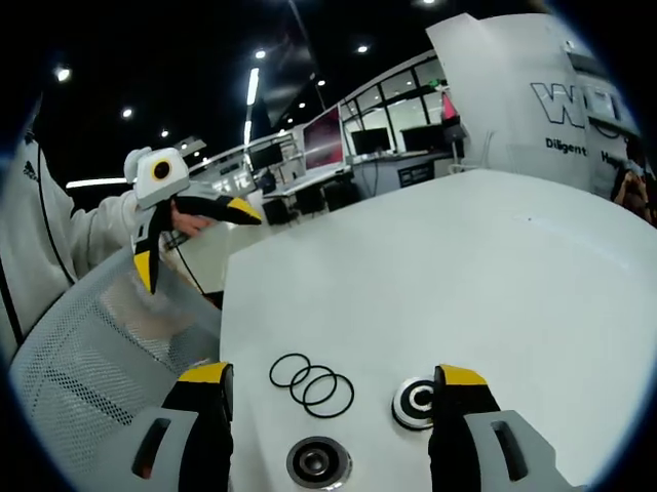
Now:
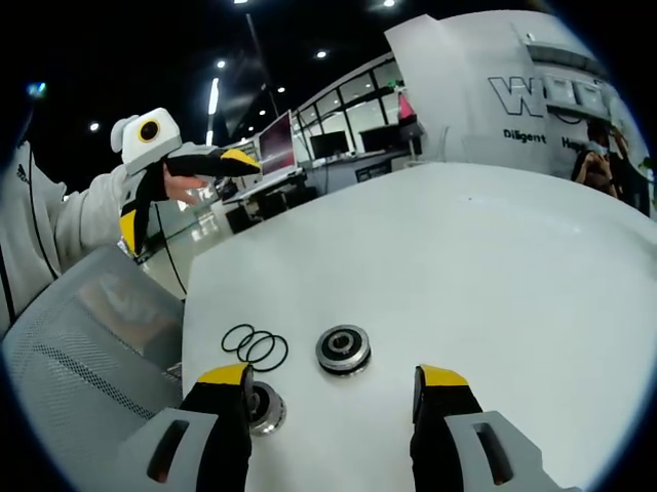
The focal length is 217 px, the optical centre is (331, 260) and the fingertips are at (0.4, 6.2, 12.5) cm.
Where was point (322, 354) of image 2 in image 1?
[402, 410]
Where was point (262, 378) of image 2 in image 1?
[325, 429]
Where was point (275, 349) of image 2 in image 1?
[338, 391]
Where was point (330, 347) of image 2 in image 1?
[410, 403]
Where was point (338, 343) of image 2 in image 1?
[419, 399]
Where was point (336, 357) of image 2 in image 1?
[415, 414]
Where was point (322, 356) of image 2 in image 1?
[402, 413]
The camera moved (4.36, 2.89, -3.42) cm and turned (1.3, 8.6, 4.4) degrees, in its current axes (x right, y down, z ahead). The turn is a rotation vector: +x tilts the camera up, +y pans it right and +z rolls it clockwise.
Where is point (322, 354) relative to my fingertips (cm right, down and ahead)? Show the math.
Same point in image 1: (402, 410)
Lens distortion: too large to triangulate
Estimated depth: about 15.0 cm
Right of the camera: about -0.6 cm
Down from the camera: about 6.9 cm
Offset = (right, down, depth) - fingertips = (-0.6, 6.9, 15.0) - (0.4, 6.2, 12.5) = (-1.0, 0.7, 2.5) cm
If I closed now, would that point be between the fingertips? no
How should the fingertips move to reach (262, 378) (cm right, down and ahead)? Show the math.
Same point in image 1: (325, 429)
Lens distortion: too large to triangulate
Estimated depth: about 15.9 cm
Right of the camera: about -5.9 cm
Down from the camera: about 10.1 cm
Offset = (right, down, depth) - fingertips = (-5.9, 10.1, 15.9) - (0.4, 6.2, 12.5) = (-6.3, 3.9, 3.4) cm
If I closed now, would that point be between the fingertips? no
